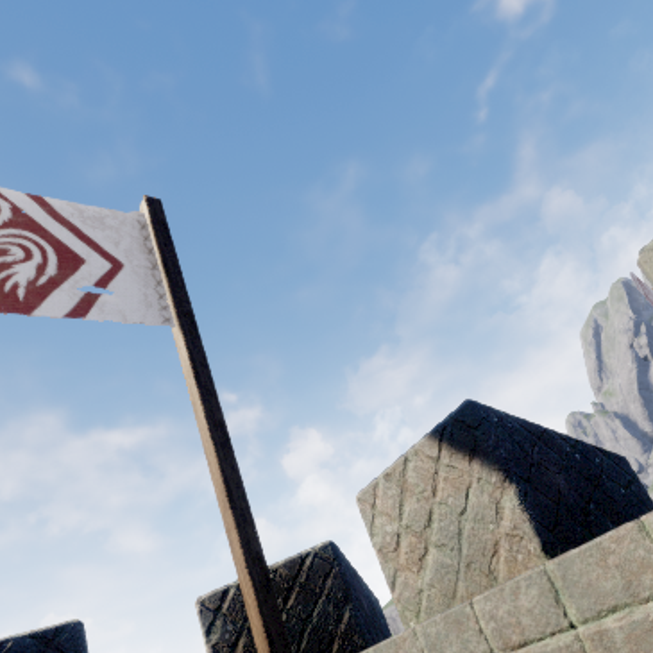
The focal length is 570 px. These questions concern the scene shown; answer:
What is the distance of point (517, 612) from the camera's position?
247 centimetres

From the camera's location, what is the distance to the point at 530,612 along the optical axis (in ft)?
7.91

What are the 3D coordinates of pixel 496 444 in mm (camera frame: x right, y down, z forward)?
(943, 664, 3019)

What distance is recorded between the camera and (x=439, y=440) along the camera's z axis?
333cm

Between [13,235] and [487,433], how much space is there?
14.0 ft

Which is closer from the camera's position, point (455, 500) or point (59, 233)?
point (455, 500)

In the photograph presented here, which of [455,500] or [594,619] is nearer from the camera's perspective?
[594,619]

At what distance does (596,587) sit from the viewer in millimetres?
2159

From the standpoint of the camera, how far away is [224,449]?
471 centimetres

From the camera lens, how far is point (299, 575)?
4.82 metres

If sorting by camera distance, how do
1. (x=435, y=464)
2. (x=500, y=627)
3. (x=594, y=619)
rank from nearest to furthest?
(x=594, y=619), (x=500, y=627), (x=435, y=464)

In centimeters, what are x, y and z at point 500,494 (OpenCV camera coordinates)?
(94, 92, 293)

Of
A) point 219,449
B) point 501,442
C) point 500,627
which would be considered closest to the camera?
point 500,627

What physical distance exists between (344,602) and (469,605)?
2.20 m

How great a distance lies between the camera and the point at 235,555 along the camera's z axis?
428cm

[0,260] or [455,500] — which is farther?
[0,260]

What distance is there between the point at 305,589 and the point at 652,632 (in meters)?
3.33

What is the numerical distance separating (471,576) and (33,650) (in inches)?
122

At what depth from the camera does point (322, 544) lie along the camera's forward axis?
16.1 feet

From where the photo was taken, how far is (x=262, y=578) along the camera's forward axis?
163 inches

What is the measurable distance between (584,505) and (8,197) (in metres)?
5.24

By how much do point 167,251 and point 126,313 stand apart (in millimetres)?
909

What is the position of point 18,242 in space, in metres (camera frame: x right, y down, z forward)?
(-2.53, -0.65, 5.14)
